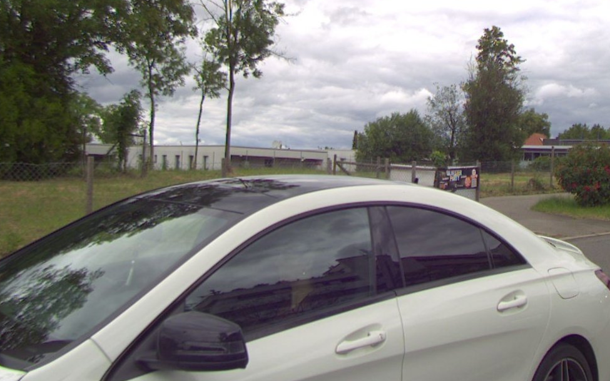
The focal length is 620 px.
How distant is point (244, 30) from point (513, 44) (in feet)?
126

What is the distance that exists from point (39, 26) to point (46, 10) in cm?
308

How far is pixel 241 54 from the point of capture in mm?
31894

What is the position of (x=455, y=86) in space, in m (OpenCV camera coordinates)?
(14.62, -9.70, 58.83)

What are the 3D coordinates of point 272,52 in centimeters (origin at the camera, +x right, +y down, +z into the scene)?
(-162, -687, 3201)

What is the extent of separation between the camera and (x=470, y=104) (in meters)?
59.3

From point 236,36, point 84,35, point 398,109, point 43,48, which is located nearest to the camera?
point 43,48

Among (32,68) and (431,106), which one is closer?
(32,68)

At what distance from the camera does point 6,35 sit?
76.7 ft

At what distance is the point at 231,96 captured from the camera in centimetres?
3350

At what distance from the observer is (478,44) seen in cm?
6272

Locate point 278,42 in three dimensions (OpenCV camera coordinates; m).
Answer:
(-1.43, -8.06, 35.10)

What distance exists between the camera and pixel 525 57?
65.2 meters

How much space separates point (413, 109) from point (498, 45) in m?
13.1

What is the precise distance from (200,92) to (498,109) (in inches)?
1168

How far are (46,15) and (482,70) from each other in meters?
43.4

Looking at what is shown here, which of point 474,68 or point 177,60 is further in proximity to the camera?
point 474,68

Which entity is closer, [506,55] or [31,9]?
[31,9]

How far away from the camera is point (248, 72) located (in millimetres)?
32408

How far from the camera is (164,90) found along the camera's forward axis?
132ft

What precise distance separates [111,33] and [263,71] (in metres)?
8.06

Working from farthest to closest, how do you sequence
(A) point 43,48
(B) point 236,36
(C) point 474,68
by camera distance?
(C) point 474,68, (B) point 236,36, (A) point 43,48

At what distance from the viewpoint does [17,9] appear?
22.9m
